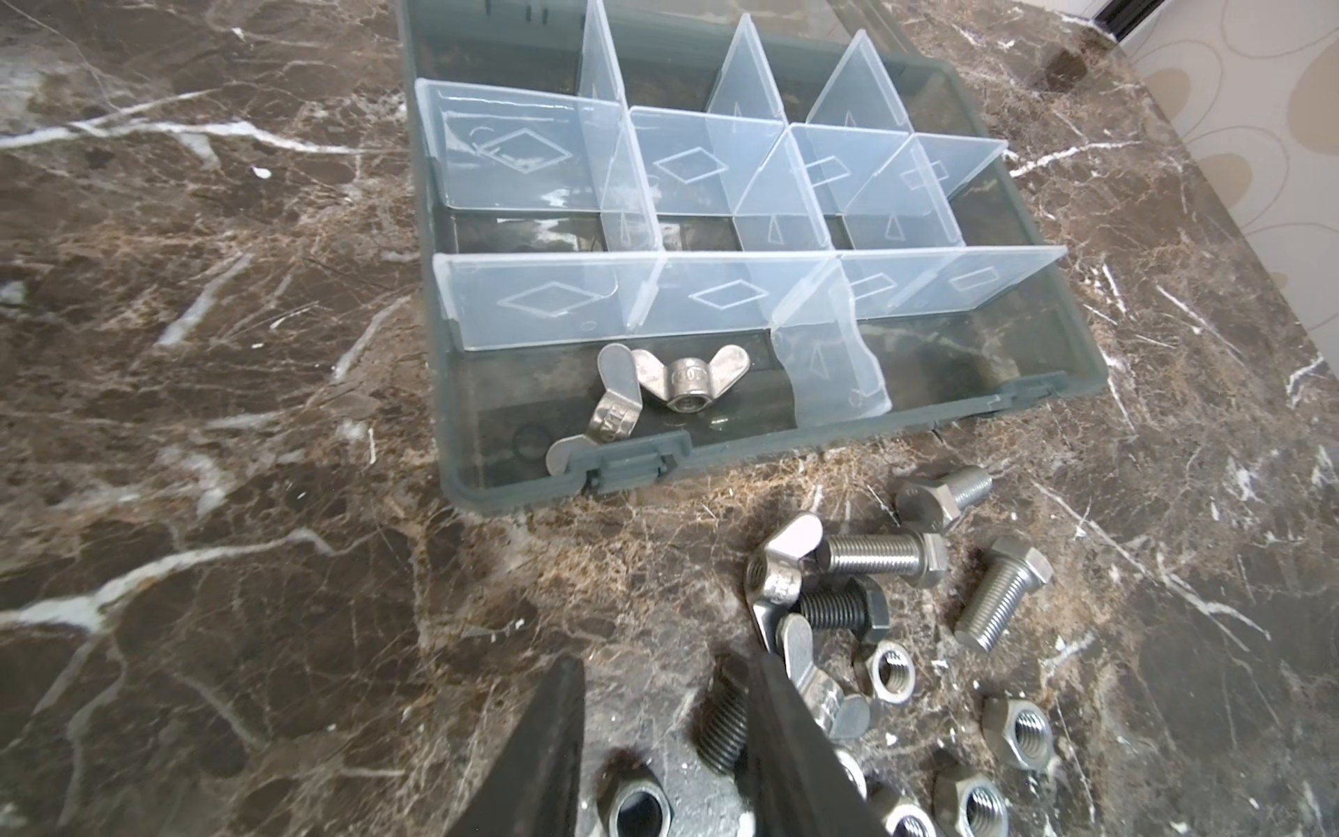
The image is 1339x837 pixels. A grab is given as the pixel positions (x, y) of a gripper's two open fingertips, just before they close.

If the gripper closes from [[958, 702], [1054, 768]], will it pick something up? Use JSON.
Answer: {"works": true}

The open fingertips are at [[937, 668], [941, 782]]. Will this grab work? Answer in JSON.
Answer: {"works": false, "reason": "misses"}

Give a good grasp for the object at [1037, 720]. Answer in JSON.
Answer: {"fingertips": [[1002, 668], [1011, 796]]}

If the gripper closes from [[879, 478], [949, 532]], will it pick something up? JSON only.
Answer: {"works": false, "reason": "misses"}

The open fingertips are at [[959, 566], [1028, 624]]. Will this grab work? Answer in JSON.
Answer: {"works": true}

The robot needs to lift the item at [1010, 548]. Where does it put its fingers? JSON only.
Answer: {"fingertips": [[956, 562], [1012, 633]]}

